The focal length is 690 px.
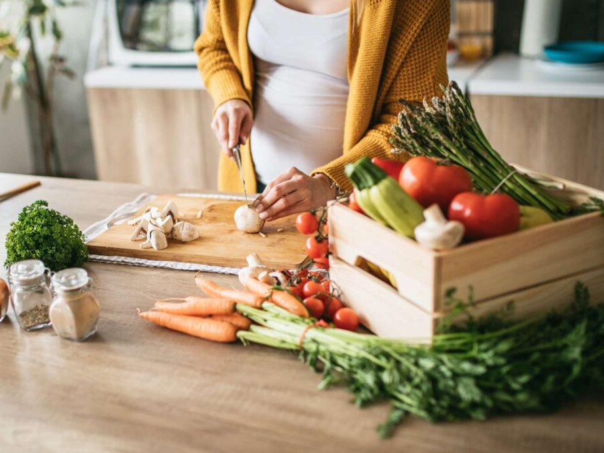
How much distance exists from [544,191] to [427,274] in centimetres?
34

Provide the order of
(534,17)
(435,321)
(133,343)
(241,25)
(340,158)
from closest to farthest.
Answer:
(435,321)
(133,343)
(340,158)
(241,25)
(534,17)

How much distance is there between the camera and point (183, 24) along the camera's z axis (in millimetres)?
3195

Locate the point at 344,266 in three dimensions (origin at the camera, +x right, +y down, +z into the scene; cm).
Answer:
(7, 7, 118)

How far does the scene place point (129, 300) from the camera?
4.31ft

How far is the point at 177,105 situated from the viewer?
3227mm

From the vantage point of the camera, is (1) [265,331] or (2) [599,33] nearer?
(1) [265,331]

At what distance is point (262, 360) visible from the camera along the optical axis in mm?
1088

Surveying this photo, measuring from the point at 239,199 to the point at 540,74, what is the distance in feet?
5.18

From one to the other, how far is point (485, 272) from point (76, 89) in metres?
3.49

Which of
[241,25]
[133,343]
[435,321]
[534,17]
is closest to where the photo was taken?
[435,321]

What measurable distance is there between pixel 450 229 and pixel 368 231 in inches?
6.8

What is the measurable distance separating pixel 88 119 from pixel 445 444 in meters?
3.58

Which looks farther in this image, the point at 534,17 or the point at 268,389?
the point at 534,17

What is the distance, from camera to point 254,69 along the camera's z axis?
200 cm

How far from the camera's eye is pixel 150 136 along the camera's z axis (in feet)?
11.0

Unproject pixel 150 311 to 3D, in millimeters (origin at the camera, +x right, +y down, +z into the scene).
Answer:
(-269, 150, 1220)

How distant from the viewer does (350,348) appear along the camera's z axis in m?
1.01

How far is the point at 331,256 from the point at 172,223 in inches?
20.0

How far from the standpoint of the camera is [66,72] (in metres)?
3.76

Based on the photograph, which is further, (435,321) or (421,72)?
(421,72)

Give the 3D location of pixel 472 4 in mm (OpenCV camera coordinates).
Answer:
(777, -1012, 3145)

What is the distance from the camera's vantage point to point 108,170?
11.6 ft
